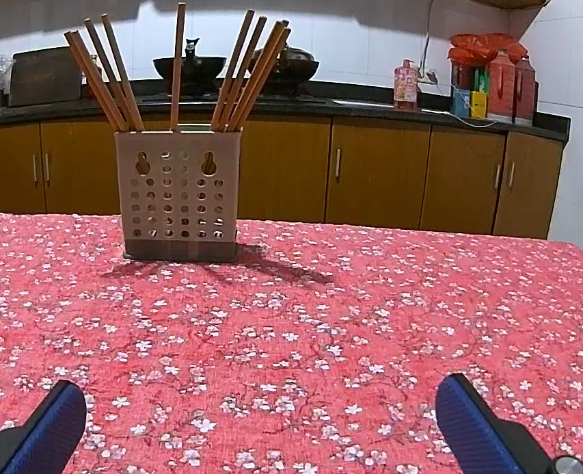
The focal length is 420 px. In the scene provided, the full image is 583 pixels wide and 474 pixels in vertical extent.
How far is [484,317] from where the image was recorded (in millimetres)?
373

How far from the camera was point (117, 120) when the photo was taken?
39.0 centimetres

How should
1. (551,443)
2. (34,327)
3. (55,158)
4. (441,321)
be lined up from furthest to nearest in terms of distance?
(55,158)
(441,321)
(34,327)
(551,443)

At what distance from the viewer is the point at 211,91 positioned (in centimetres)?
172.3

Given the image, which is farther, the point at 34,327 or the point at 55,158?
the point at 55,158

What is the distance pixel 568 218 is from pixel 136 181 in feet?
6.379

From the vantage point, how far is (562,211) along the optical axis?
1732mm

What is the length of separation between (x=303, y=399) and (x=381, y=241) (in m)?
0.342

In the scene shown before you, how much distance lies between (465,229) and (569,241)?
1.814 feet

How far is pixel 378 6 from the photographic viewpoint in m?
1.935

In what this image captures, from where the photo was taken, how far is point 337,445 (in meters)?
0.223

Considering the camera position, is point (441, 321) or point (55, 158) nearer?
point (441, 321)

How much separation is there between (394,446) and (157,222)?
12.99 inches

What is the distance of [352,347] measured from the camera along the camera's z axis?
318mm

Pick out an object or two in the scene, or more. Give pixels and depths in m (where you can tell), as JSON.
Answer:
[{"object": "red flowered tablecloth", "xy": [262, 362], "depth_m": 0.293}, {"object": "beige perforated plastic holder", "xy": [179, 192], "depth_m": 0.428}, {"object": "brown wooden chopsticks", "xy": [177, 72]}]

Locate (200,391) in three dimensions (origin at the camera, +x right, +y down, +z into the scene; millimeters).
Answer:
(-58, 100, 257)

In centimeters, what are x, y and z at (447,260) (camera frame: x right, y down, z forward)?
(20.1, 2.9, 51.7)

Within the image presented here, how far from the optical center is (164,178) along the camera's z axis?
0.421 metres
